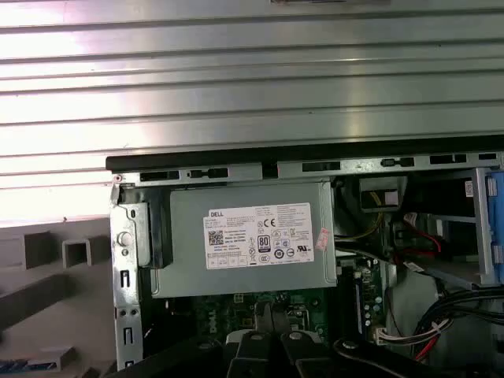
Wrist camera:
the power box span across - 0.076 m
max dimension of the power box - 0.114 m
